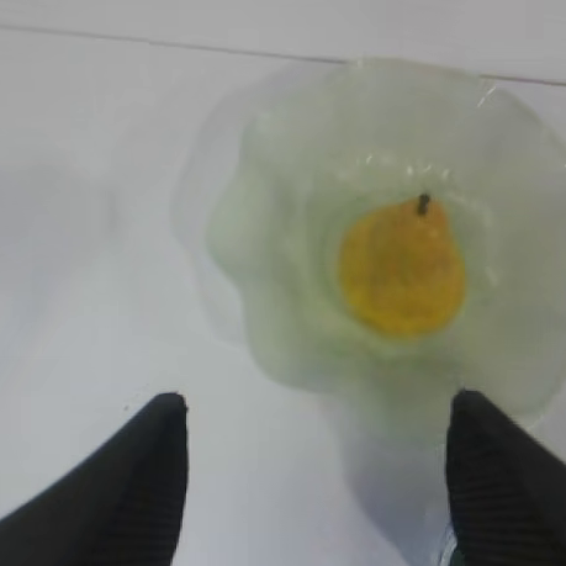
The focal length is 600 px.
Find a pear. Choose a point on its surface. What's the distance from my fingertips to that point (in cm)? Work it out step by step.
Where the fingertips would meet: at (318, 435), depth ~ 12.0 cm
Pear: at (401, 268), depth ~ 29.6 cm
Ahead = object depth - fingertip depth = 29.6 - 12.0 = 17.6 cm
Right of the fingertips ~ 4.4 cm
Down from the fingertips ~ -3.5 cm
Distance = sqrt(ahead**2 + right**2 + down**2) = sqrt(17.6**2 + 4.4**2 + (-3.5)**2) = 18.5 cm
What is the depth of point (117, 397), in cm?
32.5
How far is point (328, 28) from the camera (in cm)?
40.3
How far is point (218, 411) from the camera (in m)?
0.331
